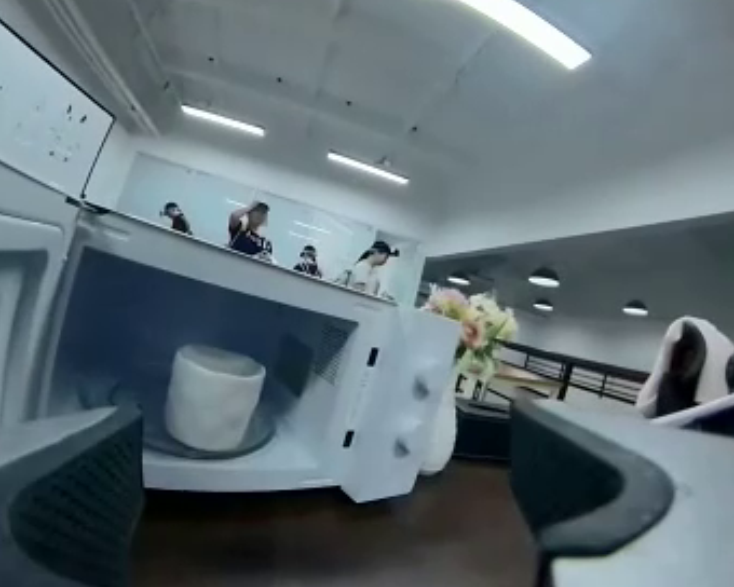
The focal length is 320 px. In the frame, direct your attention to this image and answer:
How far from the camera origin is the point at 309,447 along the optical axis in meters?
0.378

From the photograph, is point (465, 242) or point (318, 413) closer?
point (318, 413)

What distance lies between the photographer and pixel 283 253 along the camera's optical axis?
16.752 feet

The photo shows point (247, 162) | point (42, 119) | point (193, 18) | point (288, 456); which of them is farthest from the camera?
point (247, 162)

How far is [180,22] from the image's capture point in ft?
9.174

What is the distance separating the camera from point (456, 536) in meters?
0.355

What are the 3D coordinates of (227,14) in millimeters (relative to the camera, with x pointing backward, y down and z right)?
(-2670, -3134, -1539)

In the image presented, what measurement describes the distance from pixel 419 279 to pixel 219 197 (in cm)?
379.3

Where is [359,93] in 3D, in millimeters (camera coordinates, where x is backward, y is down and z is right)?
(-3902, -2691, -66)

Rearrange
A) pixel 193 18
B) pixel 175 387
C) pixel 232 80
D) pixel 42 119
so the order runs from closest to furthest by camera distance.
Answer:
pixel 175 387 → pixel 42 119 → pixel 193 18 → pixel 232 80

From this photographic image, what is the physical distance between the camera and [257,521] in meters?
0.293

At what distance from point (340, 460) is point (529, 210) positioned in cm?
405.0

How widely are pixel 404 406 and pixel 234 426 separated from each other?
192 mm

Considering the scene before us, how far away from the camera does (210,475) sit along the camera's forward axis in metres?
0.286

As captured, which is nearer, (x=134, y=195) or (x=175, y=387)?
(x=175, y=387)

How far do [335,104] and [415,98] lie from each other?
123.7cm

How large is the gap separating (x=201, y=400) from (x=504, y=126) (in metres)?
4.684

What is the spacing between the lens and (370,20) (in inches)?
102.42

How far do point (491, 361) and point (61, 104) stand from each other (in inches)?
89.98

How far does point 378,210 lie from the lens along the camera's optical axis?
223.61 inches

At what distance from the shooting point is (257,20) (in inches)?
108.66

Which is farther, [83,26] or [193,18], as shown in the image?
[193,18]

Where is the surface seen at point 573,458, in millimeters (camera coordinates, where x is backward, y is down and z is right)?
(-80, 46, 56)
